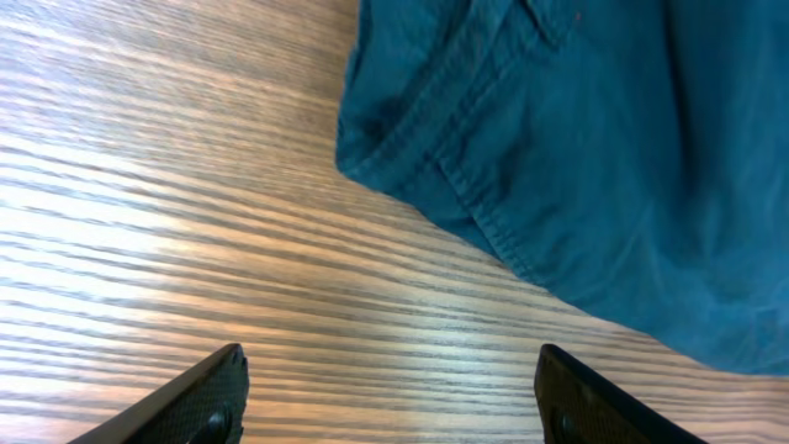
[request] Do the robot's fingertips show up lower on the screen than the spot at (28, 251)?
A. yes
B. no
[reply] A.
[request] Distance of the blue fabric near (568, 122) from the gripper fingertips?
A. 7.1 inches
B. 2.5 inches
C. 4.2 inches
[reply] C.
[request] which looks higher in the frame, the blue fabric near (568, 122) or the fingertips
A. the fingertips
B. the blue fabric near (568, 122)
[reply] B.
